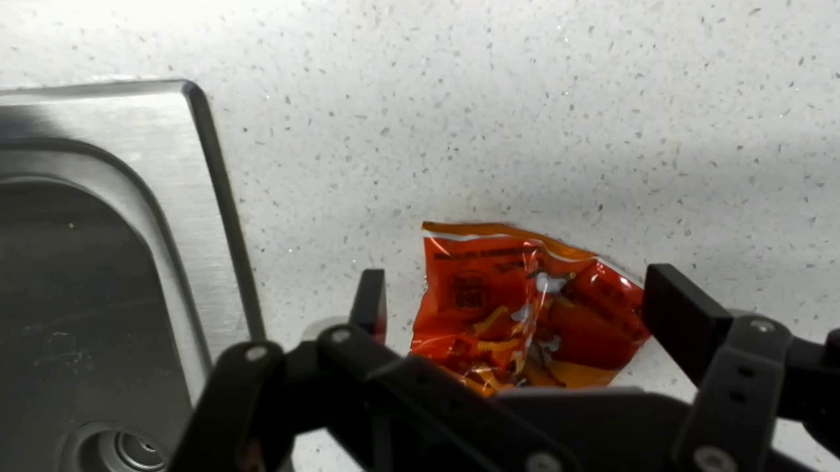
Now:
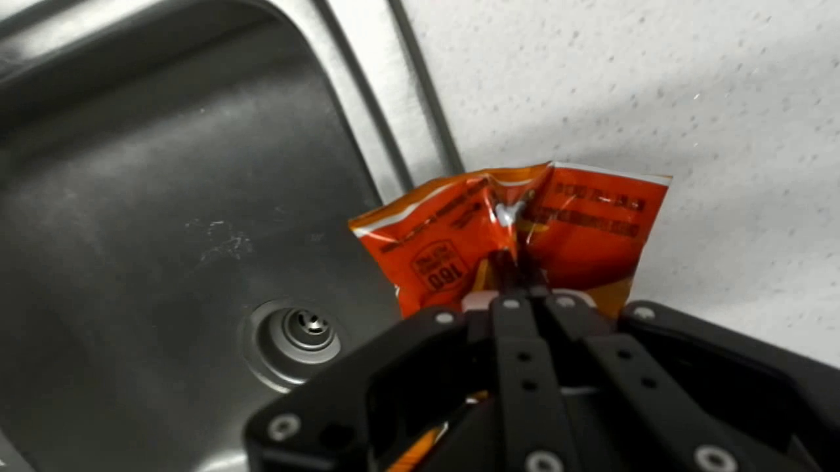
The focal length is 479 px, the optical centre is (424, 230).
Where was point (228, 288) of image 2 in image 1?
[57, 399]
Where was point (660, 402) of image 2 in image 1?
on the gripper
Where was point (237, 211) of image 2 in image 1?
[84, 327]
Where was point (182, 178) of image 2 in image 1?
[32, 282]
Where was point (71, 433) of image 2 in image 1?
out of view
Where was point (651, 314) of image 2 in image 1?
on the gripper
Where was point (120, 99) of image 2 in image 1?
out of view
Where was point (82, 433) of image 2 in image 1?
out of view
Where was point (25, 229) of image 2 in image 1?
out of view
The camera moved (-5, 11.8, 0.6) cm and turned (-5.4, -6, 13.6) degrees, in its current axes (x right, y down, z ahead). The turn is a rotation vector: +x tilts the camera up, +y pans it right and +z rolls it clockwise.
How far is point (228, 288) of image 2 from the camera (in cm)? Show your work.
In image 1: (57, 399)
Lens distortion: small
Without the rotation = (57, 399) rotated by (5.4, 6, -13.6) degrees = (180, 408)
Disparity in y = 408 - 288 = 120 px
Pixels from centre = 408 - 230 = 178 px
Depth = (focal length * move down - pixels from centre * move ahead) / disparity = (479 * 11.8 - 178 * 0.6) / 120 = (5652.2 - 106.8) / 120 = 5545.4 / 120 = 46.2 cm
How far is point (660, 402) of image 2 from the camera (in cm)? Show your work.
In image 1: it moves with the camera, so can't triangulate
Depth by eye ~ 8.2 cm
